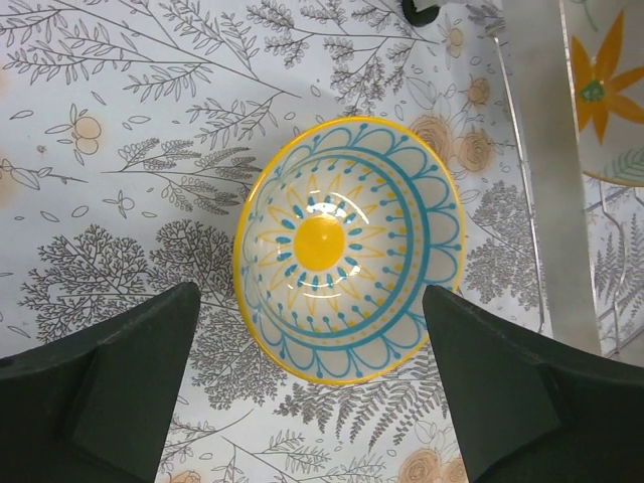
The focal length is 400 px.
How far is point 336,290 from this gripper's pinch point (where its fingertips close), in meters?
0.08

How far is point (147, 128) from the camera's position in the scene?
0.18 meters

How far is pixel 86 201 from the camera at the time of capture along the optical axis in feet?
0.58

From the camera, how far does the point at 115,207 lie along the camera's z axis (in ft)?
0.60

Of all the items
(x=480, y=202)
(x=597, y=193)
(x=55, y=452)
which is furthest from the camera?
(x=597, y=193)

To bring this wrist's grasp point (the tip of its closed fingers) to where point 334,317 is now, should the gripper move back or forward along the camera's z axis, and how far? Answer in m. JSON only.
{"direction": "forward", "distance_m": 0.069}

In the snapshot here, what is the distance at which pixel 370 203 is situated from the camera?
0.22 meters

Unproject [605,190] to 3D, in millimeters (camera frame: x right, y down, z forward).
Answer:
(252, -47, 338)

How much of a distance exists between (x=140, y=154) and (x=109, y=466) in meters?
0.14

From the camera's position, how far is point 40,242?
17.3cm

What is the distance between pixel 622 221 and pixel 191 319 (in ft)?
1.28

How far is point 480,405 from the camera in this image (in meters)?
0.10

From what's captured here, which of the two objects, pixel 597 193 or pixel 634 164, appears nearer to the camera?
pixel 634 164

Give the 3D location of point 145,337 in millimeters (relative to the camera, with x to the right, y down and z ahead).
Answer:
(-45, 25, 105)

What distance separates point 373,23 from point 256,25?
2.78 inches

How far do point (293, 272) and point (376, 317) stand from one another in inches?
2.07

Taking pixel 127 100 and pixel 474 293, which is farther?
pixel 474 293

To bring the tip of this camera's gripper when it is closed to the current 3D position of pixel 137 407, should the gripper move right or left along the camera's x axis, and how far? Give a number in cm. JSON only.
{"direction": "left", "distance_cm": 4.4}

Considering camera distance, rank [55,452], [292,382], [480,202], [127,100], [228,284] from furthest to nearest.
1. [480,202]
2. [292,382]
3. [228,284]
4. [127,100]
5. [55,452]

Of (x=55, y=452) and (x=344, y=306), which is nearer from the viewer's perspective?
(x=55, y=452)

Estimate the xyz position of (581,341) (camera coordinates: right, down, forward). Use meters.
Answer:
(0.164, 0.059, 0.239)

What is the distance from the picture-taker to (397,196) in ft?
0.70

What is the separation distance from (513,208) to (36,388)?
0.30m

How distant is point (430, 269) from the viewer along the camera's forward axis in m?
0.21

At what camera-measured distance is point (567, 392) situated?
0.219ft

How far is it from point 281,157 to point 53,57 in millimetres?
111

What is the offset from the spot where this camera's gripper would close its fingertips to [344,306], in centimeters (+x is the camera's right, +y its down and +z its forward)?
(1.9, 1.6, 7.4)
